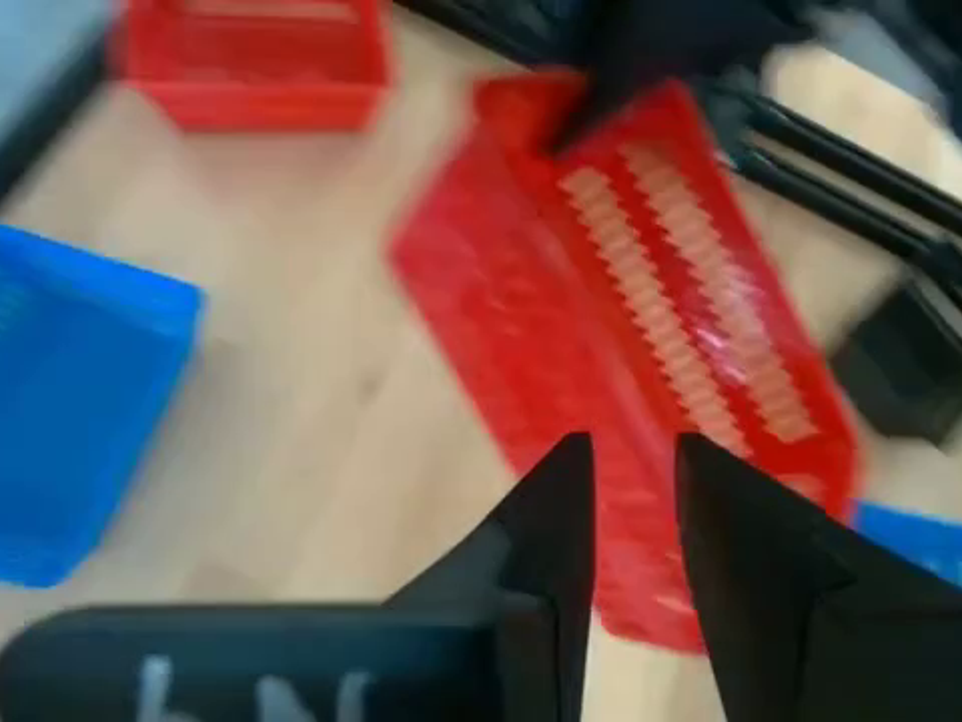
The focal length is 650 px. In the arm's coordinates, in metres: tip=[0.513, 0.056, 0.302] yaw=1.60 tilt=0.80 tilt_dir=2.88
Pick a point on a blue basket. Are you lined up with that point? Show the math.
Blue basket: at (59, 323)
Spot straight below the gripper: (439, 586)
Offset right in the picture ≈ -0.224 m
Offset up in the picture ≈ 0.133 m
Picture right, in the arm's axes = (cos(yaw), sin(yaw)) = (cos(1.60), sin(1.60)) = (-0.029, 1.000)
Picture up, in the arm's axes = (-sin(yaw), cos(yaw)) = (-1.000, -0.029)
Move = offset right × picture right + offset up × picture up = -0.224 × (-0.029, 1.000) + 0.133 × (-1.000, -0.029) = (-0.127, -0.228) m
New position = tip + move = (0.513, 0.056) + (-0.127, -0.228) = (0.386, -0.172) m
Distance to move = √((-0.127)² + (-0.228)²) = 0.261 m
Lined up (within 0.02 m)? 0.261 ≥ 0.02, so no
